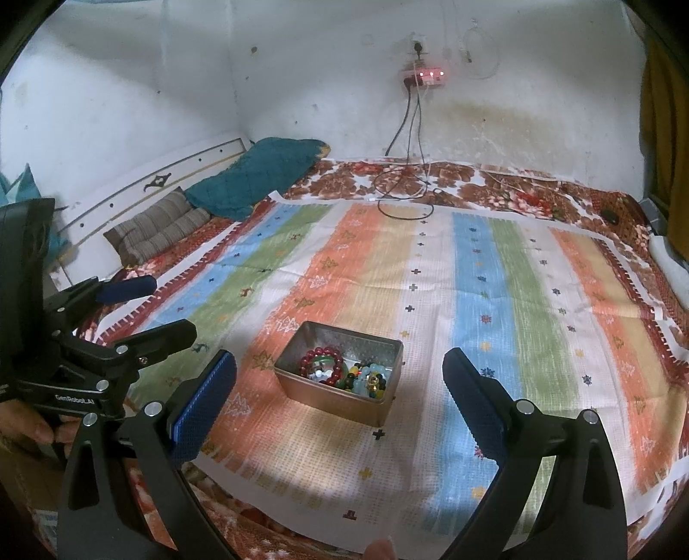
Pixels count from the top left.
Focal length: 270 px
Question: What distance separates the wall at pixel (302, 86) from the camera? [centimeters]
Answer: 98.9

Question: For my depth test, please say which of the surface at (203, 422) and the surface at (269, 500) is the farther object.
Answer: surface at (269, 500)

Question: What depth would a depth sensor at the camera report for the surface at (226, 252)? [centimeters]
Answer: 69.1

